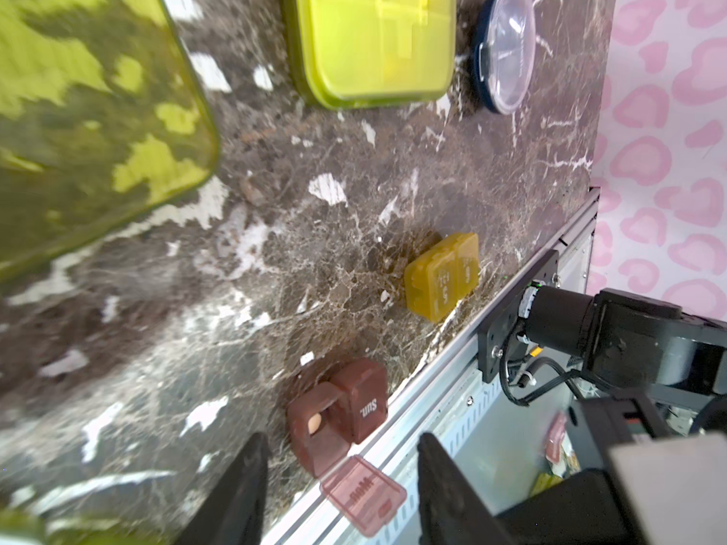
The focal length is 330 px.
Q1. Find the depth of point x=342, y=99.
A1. 13.4 cm

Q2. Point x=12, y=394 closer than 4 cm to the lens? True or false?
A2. false

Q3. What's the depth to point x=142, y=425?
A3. 12.0 cm

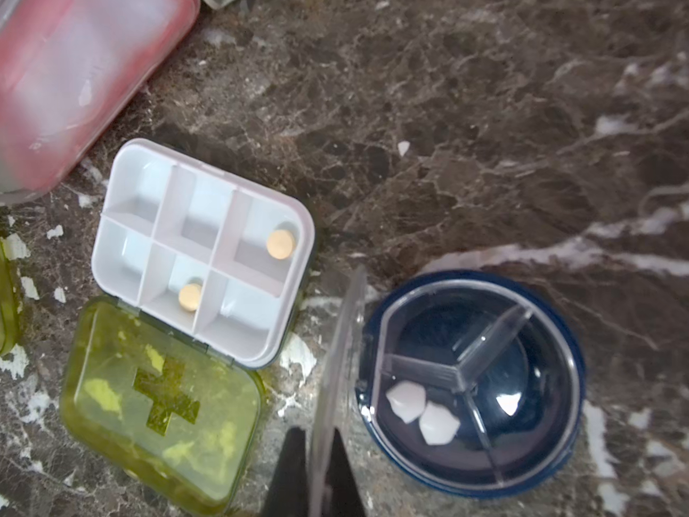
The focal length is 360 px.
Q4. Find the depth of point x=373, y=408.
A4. 13.6 cm

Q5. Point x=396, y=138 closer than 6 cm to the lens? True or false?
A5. false

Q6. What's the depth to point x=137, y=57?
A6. 13.0 cm

